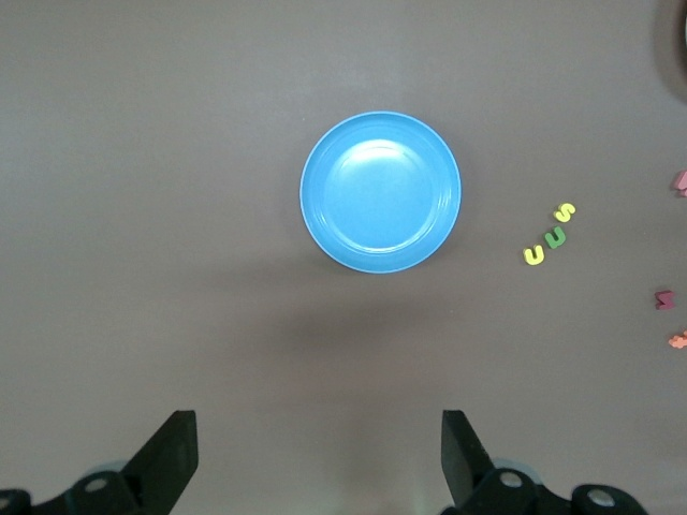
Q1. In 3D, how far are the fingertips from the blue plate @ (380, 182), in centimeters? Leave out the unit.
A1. 39.9

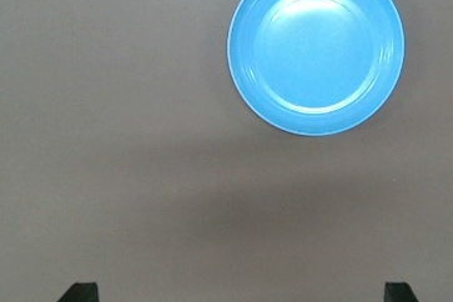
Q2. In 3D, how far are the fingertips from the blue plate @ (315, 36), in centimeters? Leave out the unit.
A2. 42.3

